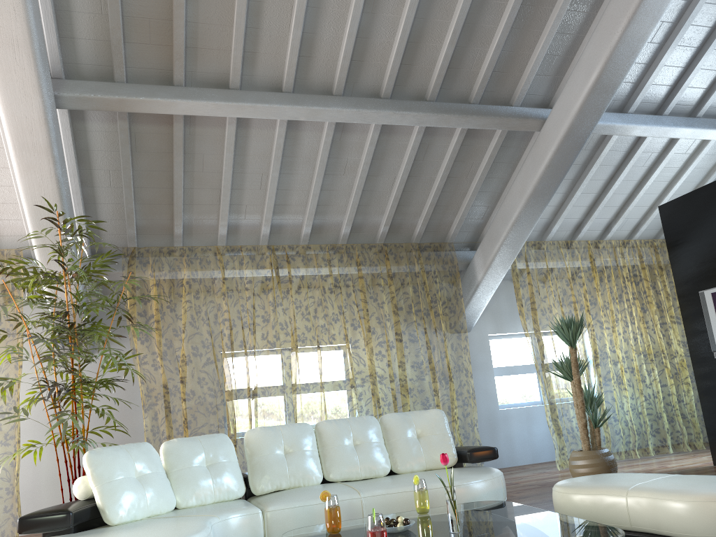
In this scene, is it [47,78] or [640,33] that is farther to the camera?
[640,33]

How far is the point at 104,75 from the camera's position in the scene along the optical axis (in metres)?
4.68

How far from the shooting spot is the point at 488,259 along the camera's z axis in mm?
6681

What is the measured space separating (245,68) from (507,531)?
386 cm

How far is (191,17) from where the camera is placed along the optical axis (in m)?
4.49

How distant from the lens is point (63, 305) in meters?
4.54

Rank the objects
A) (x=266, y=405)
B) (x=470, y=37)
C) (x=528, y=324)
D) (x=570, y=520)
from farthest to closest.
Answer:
1. (x=528, y=324)
2. (x=266, y=405)
3. (x=470, y=37)
4. (x=570, y=520)

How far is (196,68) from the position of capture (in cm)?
480

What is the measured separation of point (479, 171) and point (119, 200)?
349 cm

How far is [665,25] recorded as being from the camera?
5459 mm

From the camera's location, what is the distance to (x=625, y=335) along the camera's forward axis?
13.8 meters

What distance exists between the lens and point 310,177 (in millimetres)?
5931

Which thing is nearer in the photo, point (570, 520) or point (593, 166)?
point (570, 520)

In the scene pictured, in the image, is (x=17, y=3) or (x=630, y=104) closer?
(x=17, y=3)

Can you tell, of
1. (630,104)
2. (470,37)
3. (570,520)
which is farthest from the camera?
(630,104)

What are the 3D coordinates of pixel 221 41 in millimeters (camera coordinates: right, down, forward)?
(-1031, -1711, 4677)

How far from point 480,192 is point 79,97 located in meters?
3.97

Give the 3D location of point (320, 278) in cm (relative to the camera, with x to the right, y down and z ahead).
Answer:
(-68, 18, 1124)

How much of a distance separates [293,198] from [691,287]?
13.2ft

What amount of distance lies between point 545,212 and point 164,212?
419cm

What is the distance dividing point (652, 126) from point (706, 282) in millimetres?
1592

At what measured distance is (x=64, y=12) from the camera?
426 centimetres

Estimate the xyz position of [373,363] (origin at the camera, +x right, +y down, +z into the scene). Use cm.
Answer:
(38, 241, 1574)
